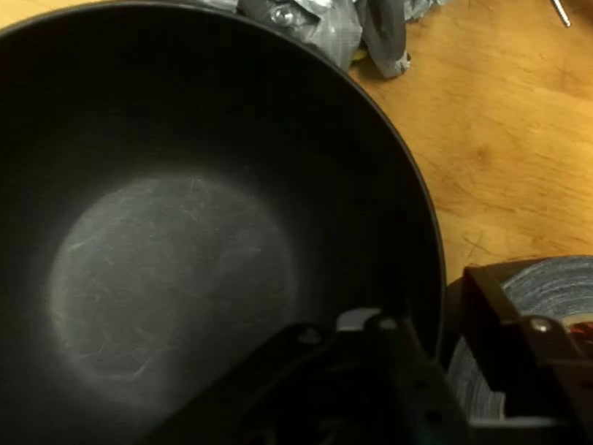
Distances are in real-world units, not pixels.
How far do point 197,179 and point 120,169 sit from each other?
0.091 ft

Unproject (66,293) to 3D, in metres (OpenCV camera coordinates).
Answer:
(-0.083, 0.026, 0.201)

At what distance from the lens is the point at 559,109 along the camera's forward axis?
26.6 centimetres

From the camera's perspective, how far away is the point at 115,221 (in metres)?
0.207

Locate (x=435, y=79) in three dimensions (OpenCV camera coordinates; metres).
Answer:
(0.067, -0.069, 0.256)

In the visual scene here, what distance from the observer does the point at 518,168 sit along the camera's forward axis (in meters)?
0.258

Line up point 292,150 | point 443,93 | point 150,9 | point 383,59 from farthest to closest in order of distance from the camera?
point 443,93 > point 383,59 > point 292,150 > point 150,9

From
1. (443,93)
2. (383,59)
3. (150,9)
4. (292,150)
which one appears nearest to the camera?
(150,9)

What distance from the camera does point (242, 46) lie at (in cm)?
16.5

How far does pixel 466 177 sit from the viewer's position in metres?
0.253

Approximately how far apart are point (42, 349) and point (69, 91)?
0.293ft

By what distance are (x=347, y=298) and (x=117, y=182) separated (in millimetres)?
96

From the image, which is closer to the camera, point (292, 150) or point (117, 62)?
point (117, 62)

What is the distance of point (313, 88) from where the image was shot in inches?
6.75

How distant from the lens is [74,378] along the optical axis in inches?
7.73

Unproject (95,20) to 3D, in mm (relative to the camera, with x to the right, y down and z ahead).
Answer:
(-54, -55, 151)

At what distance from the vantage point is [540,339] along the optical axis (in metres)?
0.116

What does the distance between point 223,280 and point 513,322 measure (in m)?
0.118

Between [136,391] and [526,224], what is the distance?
0.190 meters

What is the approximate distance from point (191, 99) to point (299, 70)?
0.041 metres

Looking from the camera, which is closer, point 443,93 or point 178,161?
point 178,161

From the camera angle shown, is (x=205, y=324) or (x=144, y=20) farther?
(x=205, y=324)

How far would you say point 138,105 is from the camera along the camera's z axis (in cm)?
18.7
